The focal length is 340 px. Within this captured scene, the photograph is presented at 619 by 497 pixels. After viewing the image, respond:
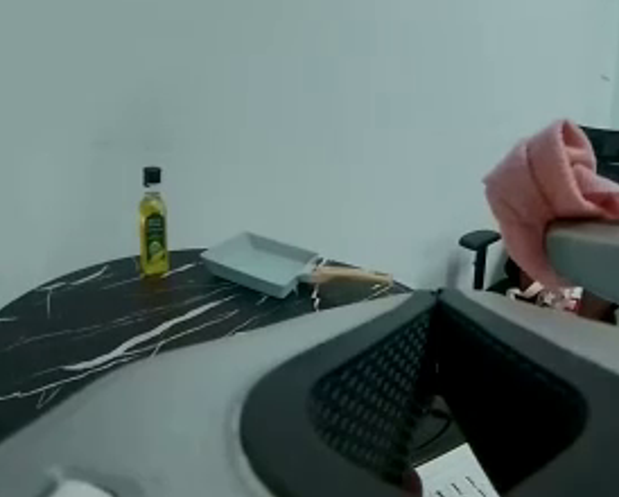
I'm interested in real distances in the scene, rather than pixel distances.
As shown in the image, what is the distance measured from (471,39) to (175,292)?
3.774 feet

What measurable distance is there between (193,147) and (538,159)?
38.69 inches

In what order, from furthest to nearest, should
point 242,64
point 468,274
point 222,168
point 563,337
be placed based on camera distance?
point 468,274, point 222,168, point 242,64, point 563,337

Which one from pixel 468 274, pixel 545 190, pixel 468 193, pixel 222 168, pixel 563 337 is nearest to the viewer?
pixel 563 337

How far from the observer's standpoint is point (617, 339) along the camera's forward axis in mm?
63

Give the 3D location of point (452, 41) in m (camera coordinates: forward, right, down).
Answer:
(0.936, 0.456, -0.689)

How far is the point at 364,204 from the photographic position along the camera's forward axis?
1.137 metres

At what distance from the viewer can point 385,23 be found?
2.899 ft

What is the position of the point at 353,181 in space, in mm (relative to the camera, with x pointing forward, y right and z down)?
(1095, 134, -208)

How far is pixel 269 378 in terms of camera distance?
7.6 centimetres

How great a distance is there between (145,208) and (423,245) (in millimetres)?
933

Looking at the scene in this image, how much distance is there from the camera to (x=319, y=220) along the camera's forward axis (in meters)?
1.130

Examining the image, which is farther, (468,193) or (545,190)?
(468,193)

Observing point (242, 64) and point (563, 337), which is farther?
point (242, 64)

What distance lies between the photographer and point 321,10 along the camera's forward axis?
84.4 centimetres

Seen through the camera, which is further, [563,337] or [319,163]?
[319,163]

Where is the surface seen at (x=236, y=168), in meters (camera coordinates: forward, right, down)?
(1.017, -0.217, -0.220)

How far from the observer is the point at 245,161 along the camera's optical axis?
3.326 ft

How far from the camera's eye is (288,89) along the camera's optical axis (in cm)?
93.8

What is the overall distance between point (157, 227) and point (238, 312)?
0.738ft

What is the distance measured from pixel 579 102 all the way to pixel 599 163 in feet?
1.145

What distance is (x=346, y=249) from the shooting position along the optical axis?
1197mm

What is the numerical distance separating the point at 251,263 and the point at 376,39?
0.730m
